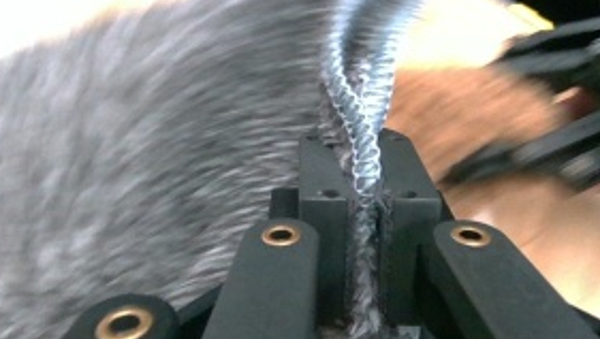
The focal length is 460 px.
depth reading for the spot at (374, 154): 9.8 cm.
estimated depth of the spot at (361, 158): 9.8 cm.
the spot at (569, 273)/the spot at (355, 165) farther from lens: The spot at (569, 273).
sensor-to-spot at (291, 280) distance: 6.7 cm.
the spot at (201, 318) depth (from camera): 7.1 cm.
